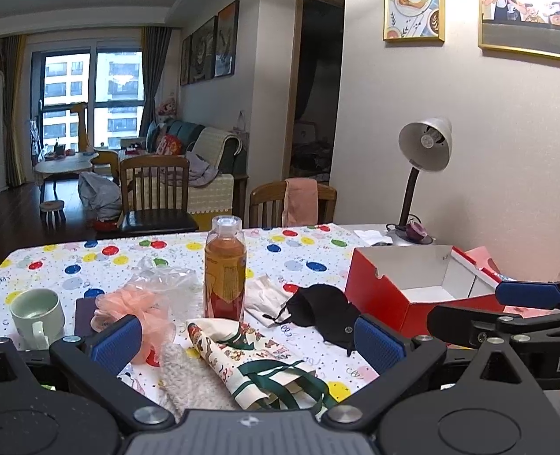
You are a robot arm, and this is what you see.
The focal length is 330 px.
Of the two, the spot at <269, 233> and the spot at <59, 96>, which one is farther back?
Answer:
The spot at <59, 96>.
Determine whether the spot at <105, 285> is positioned farther from the camera than the spot at <37, 242>.
Answer:
No.
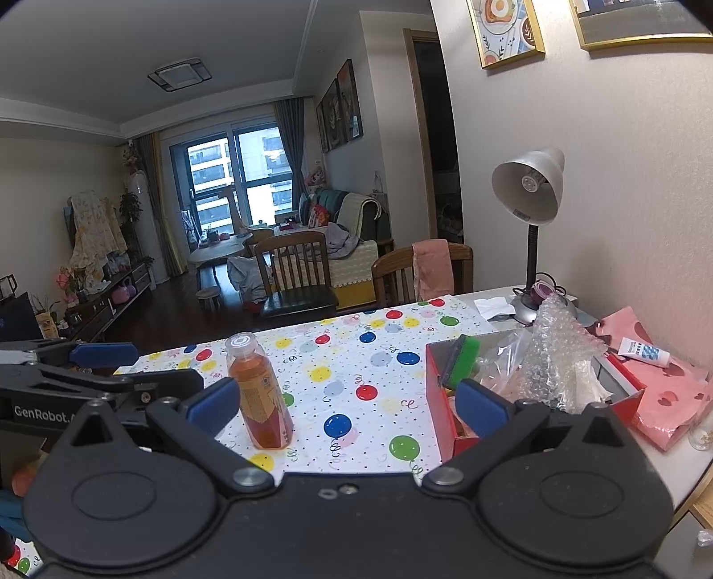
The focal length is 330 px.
Of the two, the spot at <557, 334> and the spot at <276, 188>, which one is farther back?
Answer:
The spot at <276, 188>.
Determine whether the spot at <181, 62> is positioned farther from the camera than the spot at <520, 256>.
Answer:
Yes.
